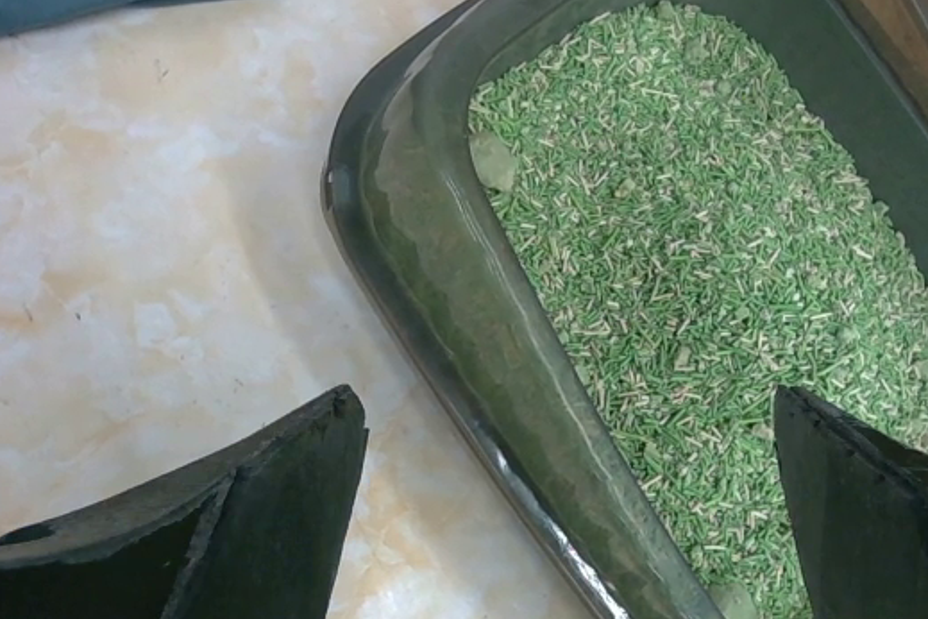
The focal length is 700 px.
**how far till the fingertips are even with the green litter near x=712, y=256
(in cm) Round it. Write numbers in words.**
fourteen centimetres

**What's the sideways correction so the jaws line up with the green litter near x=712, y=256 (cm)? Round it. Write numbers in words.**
right by six centimetres

